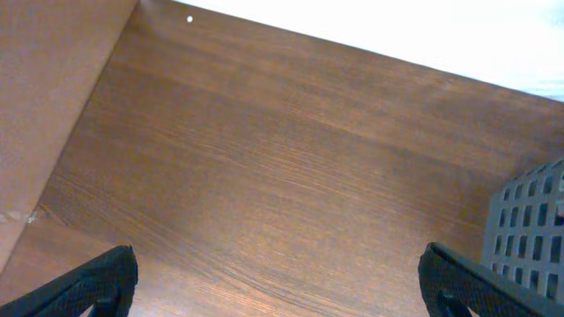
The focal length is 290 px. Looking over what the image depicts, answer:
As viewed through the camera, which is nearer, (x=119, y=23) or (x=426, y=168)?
(x=426, y=168)

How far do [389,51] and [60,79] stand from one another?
20.12 inches

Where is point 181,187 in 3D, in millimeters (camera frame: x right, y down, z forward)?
(-157, 43, 441)

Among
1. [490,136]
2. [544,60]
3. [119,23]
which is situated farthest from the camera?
[119,23]

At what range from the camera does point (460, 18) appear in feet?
1.202

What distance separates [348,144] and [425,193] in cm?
13.4

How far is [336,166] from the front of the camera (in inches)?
17.26

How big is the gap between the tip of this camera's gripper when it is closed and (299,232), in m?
0.333

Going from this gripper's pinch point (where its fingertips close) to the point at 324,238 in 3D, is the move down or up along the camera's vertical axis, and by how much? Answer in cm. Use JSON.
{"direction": "down", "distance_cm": 8.1}

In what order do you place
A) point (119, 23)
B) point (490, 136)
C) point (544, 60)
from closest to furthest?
point (544, 60)
point (490, 136)
point (119, 23)

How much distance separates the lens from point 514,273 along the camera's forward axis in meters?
0.311

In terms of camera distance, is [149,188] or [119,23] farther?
[119,23]

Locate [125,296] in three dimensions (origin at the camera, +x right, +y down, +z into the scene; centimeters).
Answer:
(-4.9, 4.3, 8.9)

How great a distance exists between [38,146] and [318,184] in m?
0.421

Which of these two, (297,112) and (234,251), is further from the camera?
(297,112)

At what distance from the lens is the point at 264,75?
47.8 cm

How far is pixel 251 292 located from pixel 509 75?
1.657ft

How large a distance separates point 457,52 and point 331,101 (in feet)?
0.652

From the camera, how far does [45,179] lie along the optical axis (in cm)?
44.8

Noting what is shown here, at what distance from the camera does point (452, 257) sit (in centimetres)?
8.2

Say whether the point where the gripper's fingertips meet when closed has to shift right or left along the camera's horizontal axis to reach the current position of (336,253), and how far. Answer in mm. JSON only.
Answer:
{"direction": "right", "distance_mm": 77}

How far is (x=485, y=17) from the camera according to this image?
0.354m

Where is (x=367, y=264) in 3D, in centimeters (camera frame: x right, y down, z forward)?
(11.9, 15.0, 40.5)

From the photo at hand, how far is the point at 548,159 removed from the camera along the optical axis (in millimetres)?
428

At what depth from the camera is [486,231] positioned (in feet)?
1.330

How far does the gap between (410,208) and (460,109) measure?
18.1cm

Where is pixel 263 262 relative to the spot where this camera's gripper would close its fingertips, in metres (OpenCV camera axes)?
(-0.027, 0.115, 0.316)
